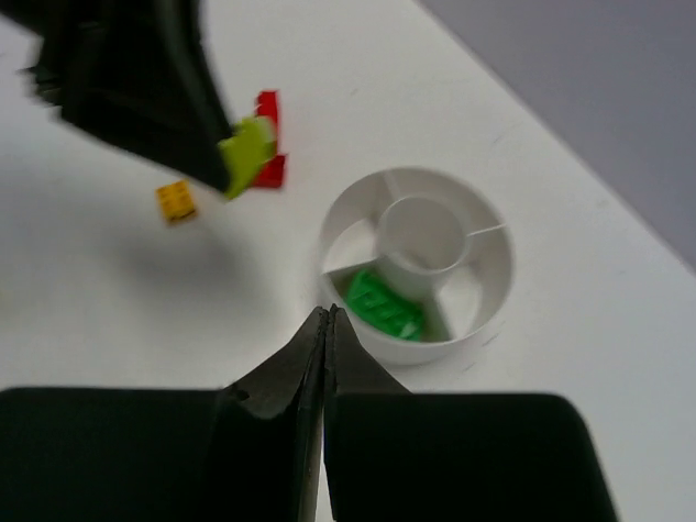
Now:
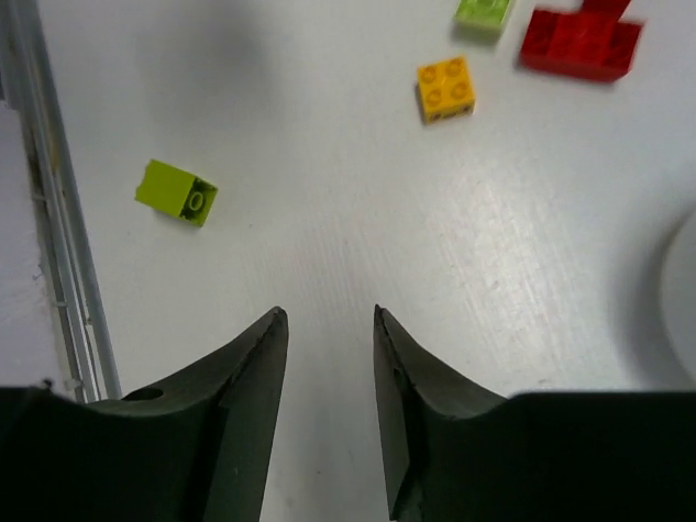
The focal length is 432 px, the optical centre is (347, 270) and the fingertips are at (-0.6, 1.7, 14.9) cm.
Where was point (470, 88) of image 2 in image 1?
[190, 198]
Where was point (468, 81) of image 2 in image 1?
[189, 195]
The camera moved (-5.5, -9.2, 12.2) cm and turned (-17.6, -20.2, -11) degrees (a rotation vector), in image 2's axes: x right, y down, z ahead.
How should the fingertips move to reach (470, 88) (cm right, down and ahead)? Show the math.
Match in image 1: (190, 198)
Lens distortion: small
Corrected for the turn = (190, 198) rotated by (17.6, 20.2, 11) degrees = (371, 41)
Parallax in x = 371 - 470 = -99 px
Pixels from centre = 371 - 347 = 24 px
Depth = (focal length * move right - pixels from centre * move ahead) / parallax = (432 * (-5.5) - 24 * 12.2) / (-99) = (-2376 - 292.8) / (-99) = -2668.8 / (-99) = 27.0 cm
Right of the camera = (x - centre x) * depth / focal length = (470 - 347) * 27.0 / 432 = 7.7 cm
Down from the camera = (y - centre y) * depth / focal length = (88 - 270) * 27.0 / 432 = -11.4 cm
Offset = (right, down, depth) - fingertips = (7.7, -11.4, 27.0) - (-0.6, 1.7, 14.9) = (8.3, -13.1, 12.1) cm
Between the fingers? no
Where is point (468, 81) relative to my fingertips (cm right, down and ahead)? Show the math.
Match in image 1: (189, 195)
Lens distortion: small
Corrected for the turn = (189, 195) rotated by (17.6, 20.2, 11) degrees = (371, 38)
Parallax in x = 371 - 468 = -97 px
Pixels from centre = 371 - 347 = 24 px
Depth = (focal length * move right - pixels from centre * move ahead) / parallax = (432 * (-5.5) - 24 * 12.2) / (-97) = (-2376 - 292.8) / (-97) = -2668.8 / (-97) = 27.5 cm
Right of the camera = (x - centre x) * depth / focal length = (468 - 347) * 27.5 / 432 = 7.7 cm
Down from the camera = (y - centre y) * depth / focal length = (81 - 270) * 27.5 / 432 = -12.0 cm
Offset = (right, down, depth) - fingertips = (7.7, -12.0, 27.5) - (-0.6, 1.7, 14.9) = (8.3, -13.7, 12.6) cm
Between the fingers? no
